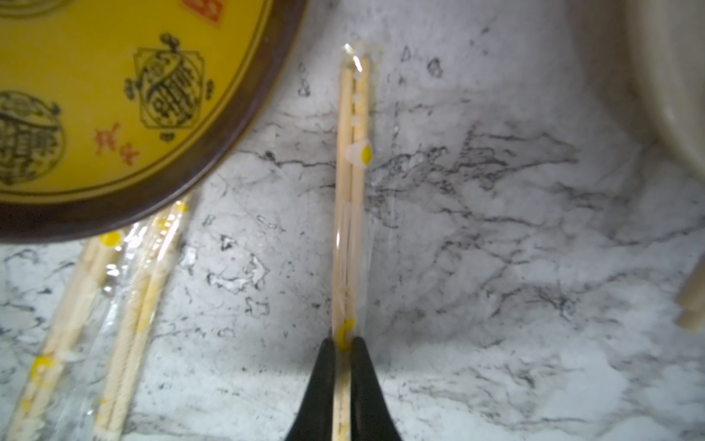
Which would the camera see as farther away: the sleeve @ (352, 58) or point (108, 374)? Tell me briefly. The more distant is point (108, 374).
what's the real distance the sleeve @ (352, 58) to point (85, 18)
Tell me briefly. Somewhere around 3 in.
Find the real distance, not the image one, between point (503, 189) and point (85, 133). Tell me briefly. ~5 in
